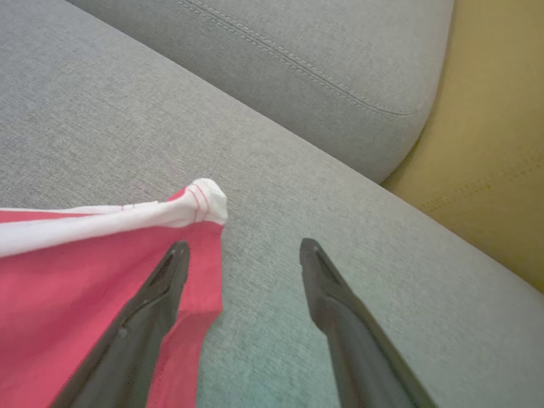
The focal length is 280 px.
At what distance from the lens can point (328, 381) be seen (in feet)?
0.478

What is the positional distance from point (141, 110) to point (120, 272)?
11.2 centimetres

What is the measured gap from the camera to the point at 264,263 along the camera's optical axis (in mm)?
163

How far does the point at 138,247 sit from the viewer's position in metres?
0.135

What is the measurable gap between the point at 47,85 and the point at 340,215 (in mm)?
211

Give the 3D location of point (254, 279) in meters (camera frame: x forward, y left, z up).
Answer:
(0.156, 0.010, -0.043)

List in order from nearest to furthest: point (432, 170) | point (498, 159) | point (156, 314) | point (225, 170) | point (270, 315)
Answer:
point (156, 314) < point (270, 315) < point (225, 170) < point (498, 159) < point (432, 170)

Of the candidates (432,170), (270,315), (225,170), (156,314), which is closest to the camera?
(156,314)

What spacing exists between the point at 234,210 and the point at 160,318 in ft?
0.339

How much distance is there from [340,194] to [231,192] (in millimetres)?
84

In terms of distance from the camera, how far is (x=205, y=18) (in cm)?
29.3

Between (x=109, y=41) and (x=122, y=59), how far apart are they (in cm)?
2.1

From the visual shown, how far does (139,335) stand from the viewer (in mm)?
65

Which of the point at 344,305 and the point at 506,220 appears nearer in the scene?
the point at 344,305

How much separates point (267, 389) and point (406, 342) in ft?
0.311

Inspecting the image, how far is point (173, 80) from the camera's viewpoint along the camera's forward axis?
0.207m

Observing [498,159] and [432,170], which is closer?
[498,159]

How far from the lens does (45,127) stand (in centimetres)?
15.2

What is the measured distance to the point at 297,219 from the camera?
0.188 meters

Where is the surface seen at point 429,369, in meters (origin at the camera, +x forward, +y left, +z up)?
(0.173, -0.097, -0.102)

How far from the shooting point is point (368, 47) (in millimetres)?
327

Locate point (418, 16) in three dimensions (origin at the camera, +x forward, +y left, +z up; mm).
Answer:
(386, -184, 237)

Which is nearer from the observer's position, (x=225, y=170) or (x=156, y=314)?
(x=156, y=314)
